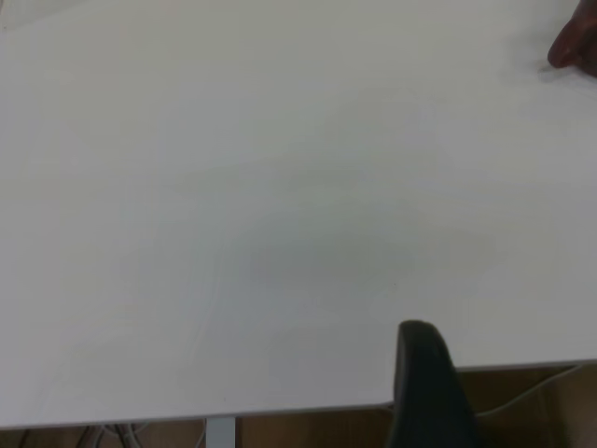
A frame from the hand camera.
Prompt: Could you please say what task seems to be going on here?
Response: No particular task is clear, as the view shows mostly a bare white surface with a dark finger-like shape at the bottom edge.

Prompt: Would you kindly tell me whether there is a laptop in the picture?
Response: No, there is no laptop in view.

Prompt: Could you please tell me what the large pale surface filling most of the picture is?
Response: It looks like a plain white tabletop.

Prompt: Measure the point @ (576, 49) to the surface at (202, 161), straight line. Measure in centimetres. Answer in a sentence.
Response: Measured in 3D, the distance from the point @ (576, 49) to the surface at (202, 161) is 36.3 centimeters.

Prompt: Determine whether the point @ (576, 49) is positioned at a distance of less than 29 centimeters from the camera.
Response: No

